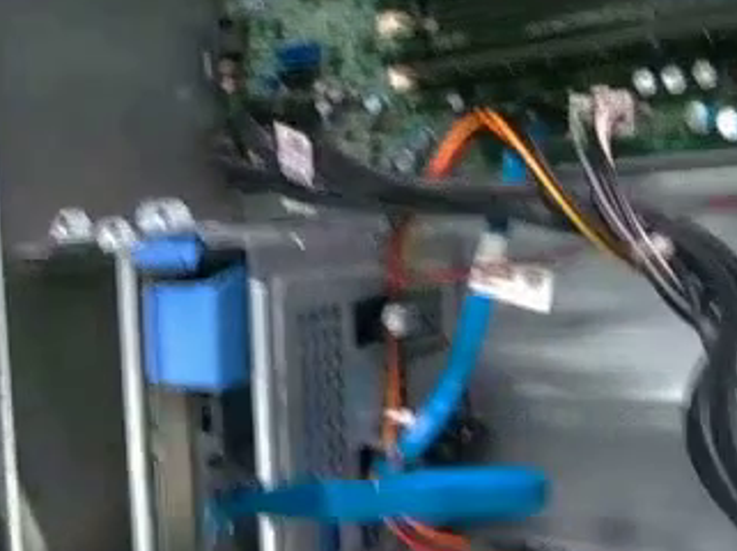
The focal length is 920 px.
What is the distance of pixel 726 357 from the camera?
23.1 cm

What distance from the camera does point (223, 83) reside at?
382 millimetres

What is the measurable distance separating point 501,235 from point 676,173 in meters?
0.066

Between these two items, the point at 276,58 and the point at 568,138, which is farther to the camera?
the point at 276,58

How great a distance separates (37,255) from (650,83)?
20.2 cm

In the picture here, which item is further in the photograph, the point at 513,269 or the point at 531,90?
the point at 531,90

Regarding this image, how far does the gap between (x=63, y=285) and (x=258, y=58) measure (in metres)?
0.142

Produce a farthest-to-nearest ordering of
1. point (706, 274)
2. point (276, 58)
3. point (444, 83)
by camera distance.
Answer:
point (276, 58)
point (444, 83)
point (706, 274)

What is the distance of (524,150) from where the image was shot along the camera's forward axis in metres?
0.288

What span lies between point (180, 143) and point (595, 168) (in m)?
0.162

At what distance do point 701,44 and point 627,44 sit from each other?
0.071 feet

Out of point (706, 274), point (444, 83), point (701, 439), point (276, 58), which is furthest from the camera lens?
point (276, 58)

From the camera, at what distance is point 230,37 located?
380mm

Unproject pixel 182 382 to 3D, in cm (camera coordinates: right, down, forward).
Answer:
(-4.9, 2.8, 23.6)

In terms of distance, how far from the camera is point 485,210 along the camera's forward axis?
291mm

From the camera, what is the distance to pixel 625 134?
311mm

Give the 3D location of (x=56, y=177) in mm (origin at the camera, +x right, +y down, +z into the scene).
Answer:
(-99, -31, 282)

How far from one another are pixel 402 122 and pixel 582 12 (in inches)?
2.97

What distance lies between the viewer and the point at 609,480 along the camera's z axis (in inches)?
13.67

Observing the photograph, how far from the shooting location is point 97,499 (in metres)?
0.307

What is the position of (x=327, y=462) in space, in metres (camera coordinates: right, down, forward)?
(-0.013, 0.055, 0.267)

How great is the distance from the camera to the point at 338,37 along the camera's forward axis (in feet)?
1.207

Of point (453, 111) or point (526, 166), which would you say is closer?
point (526, 166)
